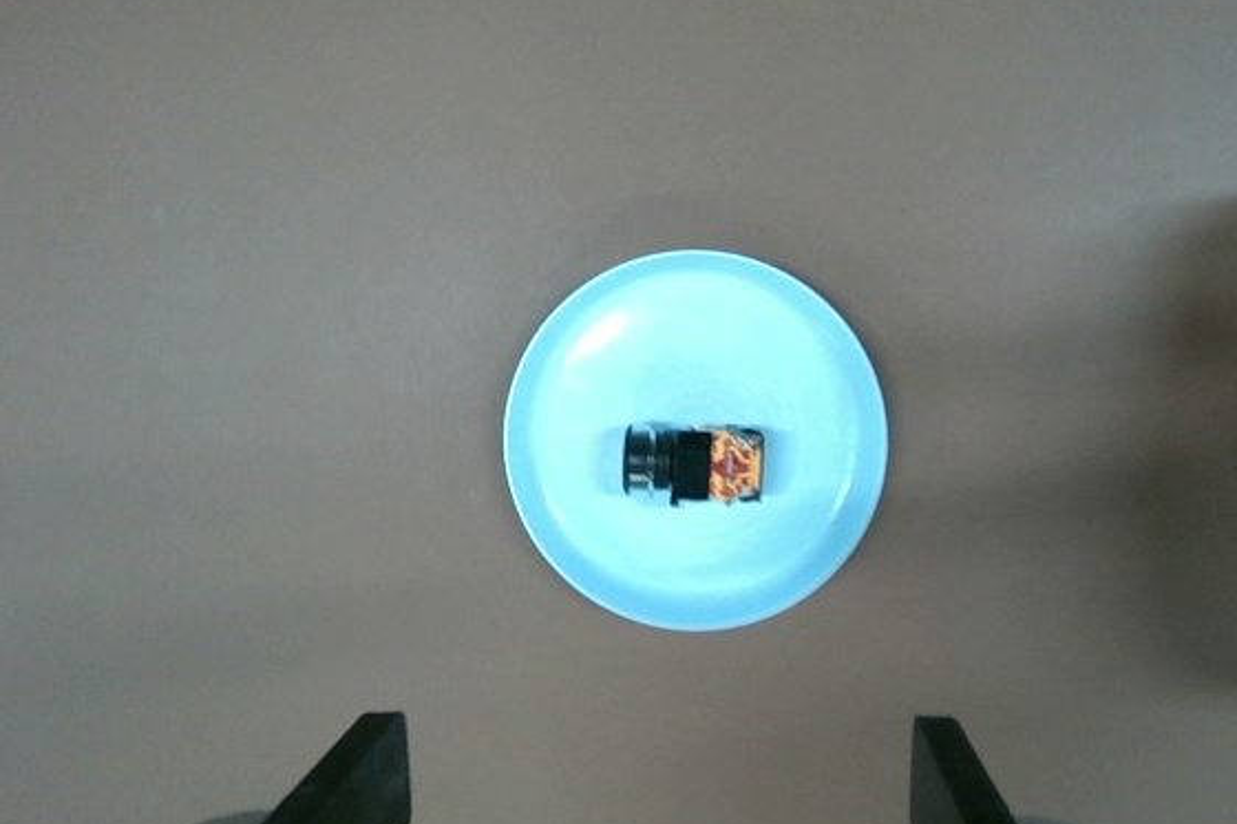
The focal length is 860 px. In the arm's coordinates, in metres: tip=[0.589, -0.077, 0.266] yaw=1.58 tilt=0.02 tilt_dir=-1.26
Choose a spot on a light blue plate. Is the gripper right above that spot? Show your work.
Light blue plate: pixel (685, 336)
Spot straight below the gripper: (704, 513)
Offset right in the picture ~ -0.007 m
Offset up in the picture ~ 0.089 m
Picture right, in the arm's axes = (cos(yaw), sin(yaw)) = (cos(1.58), sin(1.58)) = (-0.009, 1.000)
Picture up, in the arm's axes = (-sin(yaw), cos(yaw)) = (-1.000, -0.009)
Move = offset right * picture right + offset up * picture up = -0.007 * (-0.009, 1.000) + 0.089 * (-1.000, -0.009) = (-0.089, -0.008) m
Target = tip + move = (0.589, -0.077) + (-0.089, -0.008) = (0.500, -0.085) m
Distance to move = sqrt((-0.089)**2 + (-0.008)**2) = 0.089 m
Lined up (within 0.02 m)? 0.089 >= 0.02, so no
